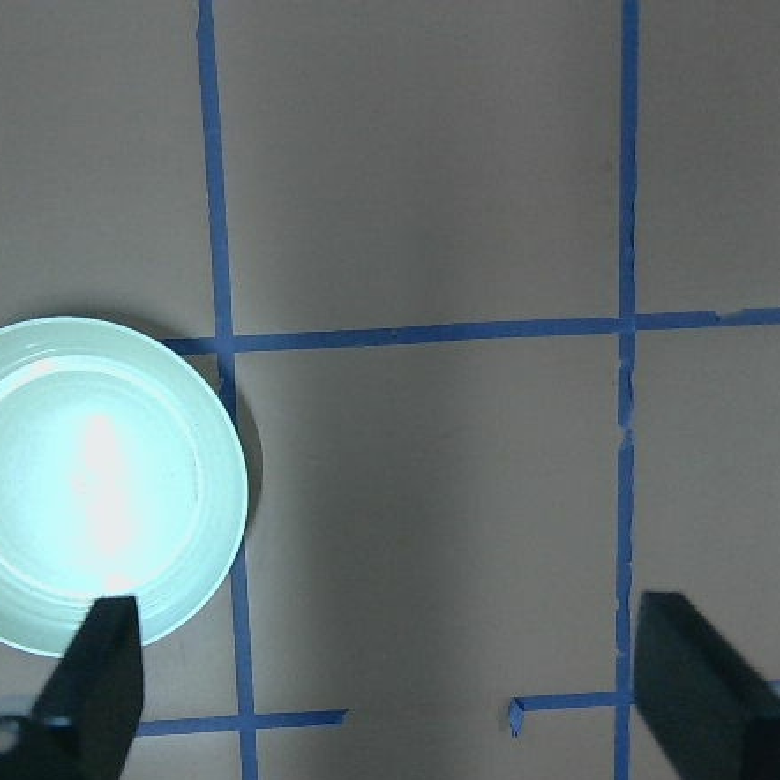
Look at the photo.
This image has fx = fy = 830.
- the pale green plate located at (71, 463) ahead of fingertips along the gripper's pointing direction (centimeters): 32
- required lateral move for the pale green plate located at (71, 463): left
